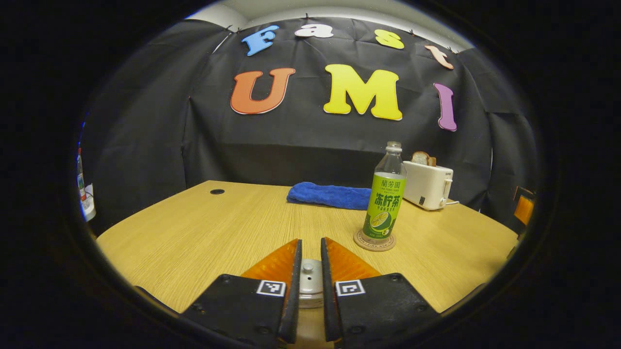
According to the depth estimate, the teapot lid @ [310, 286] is 0.080 m from the camera.
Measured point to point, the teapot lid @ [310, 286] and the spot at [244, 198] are 0.425 m apart.
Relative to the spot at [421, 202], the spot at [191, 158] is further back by 0.203 m.
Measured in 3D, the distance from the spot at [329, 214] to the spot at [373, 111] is 0.483 m.
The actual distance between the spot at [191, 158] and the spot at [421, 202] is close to 0.990 m.
